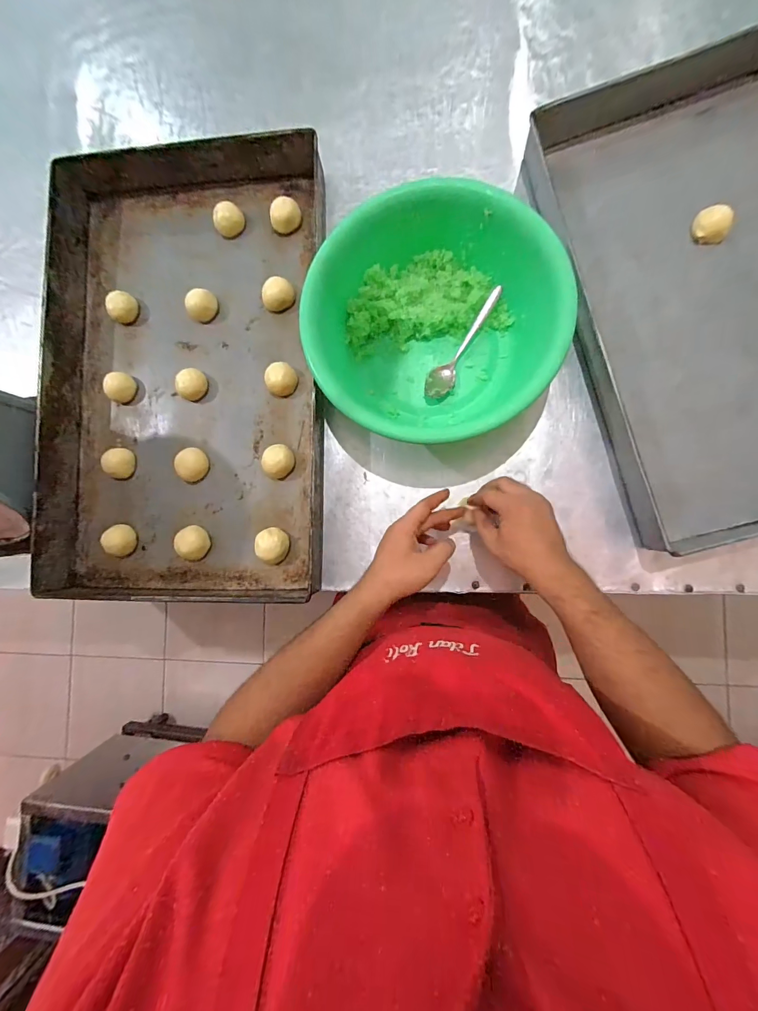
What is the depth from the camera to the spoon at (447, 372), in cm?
53.9
